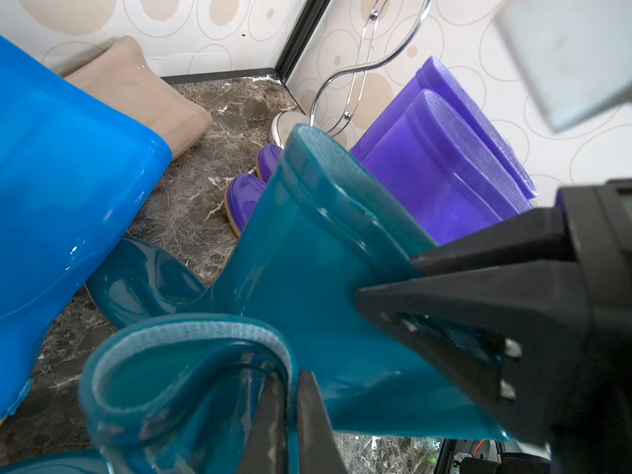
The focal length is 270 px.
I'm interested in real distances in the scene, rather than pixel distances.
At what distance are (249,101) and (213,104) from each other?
0.268ft

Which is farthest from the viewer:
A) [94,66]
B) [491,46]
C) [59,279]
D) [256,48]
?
[256,48]

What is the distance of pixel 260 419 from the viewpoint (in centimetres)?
7.0

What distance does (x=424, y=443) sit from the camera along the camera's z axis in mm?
426

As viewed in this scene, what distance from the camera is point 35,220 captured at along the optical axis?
7.21 inches

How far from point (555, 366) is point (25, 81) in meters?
0.359

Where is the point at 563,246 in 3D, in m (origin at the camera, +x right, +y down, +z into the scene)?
(0.080, 0.003, 0.096)

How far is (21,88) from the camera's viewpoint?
0.190m

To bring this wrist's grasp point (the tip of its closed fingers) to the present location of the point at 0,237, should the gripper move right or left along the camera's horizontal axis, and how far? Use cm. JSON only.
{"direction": "left", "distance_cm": 22.0}

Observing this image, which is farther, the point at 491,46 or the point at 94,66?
the point at 491,46

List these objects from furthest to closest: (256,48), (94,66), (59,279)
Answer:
(256,48) > (94,66) > (59,279)

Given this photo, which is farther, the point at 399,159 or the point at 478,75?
the point at 478,75

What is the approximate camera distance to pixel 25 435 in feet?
0.628

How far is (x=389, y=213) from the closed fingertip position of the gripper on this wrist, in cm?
8.2

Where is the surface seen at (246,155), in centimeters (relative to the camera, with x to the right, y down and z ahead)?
(-12.2, -13.2, 45.1)

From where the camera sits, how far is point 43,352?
0.215 m

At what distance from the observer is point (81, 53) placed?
12.95 inches

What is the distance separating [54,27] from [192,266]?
320 mm

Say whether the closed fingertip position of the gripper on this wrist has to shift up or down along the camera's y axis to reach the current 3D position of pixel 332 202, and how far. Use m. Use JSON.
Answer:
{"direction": "up", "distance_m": 0.064}

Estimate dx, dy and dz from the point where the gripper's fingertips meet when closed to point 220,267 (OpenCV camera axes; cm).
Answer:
(-11.9, -1.2, 25.0)

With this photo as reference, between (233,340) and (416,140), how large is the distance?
0.644ft

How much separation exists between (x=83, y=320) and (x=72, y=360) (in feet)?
0.112

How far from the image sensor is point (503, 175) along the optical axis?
9.43 inches

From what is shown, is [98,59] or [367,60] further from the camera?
[367,60]

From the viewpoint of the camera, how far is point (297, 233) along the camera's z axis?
125 mm

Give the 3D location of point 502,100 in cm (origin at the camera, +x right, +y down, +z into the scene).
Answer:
(30.6, -21.3, 47.8)

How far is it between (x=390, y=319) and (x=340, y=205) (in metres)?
0.057
